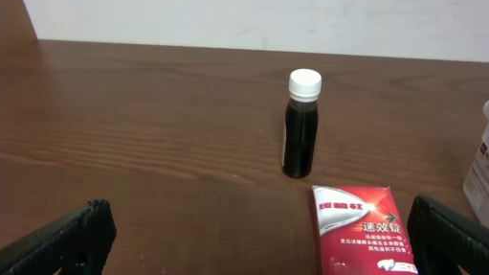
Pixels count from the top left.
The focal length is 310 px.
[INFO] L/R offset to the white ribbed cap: 4.8cm right
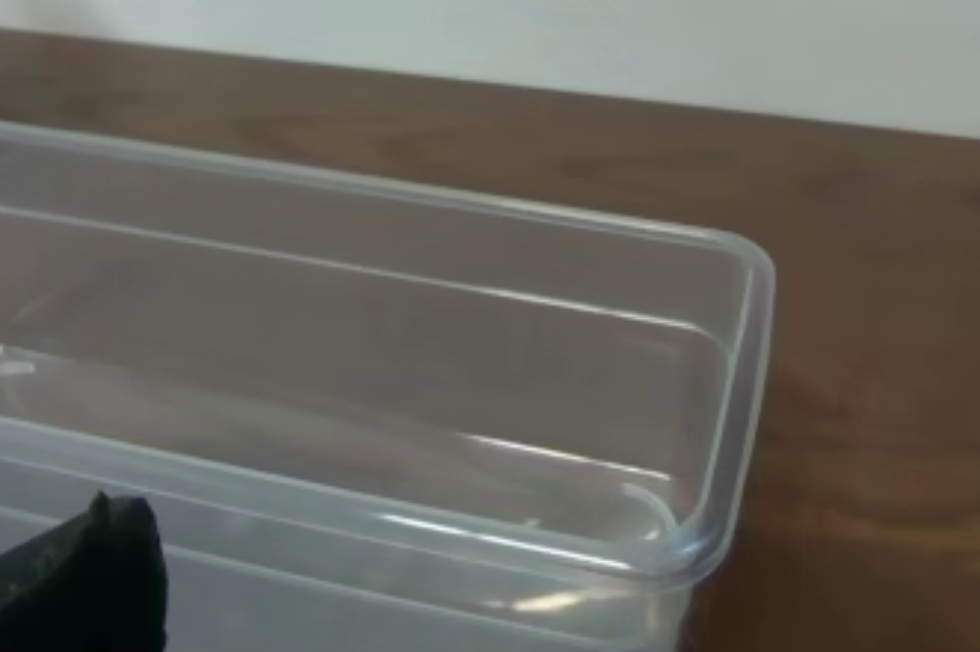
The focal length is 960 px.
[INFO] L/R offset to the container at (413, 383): 8.2cm left
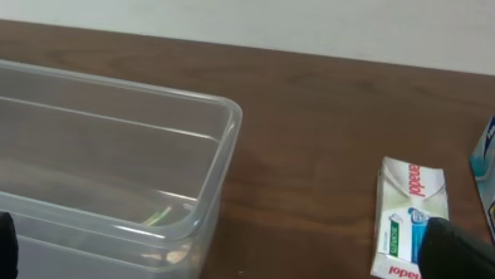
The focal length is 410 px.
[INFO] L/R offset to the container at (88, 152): 11.2cm left
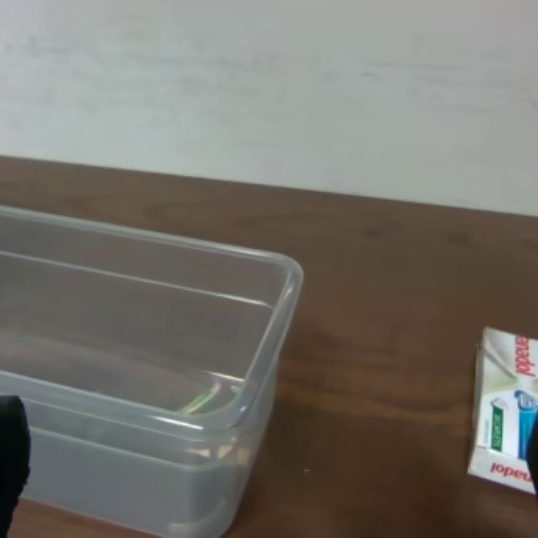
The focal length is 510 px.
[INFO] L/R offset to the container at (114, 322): 11.4cm left
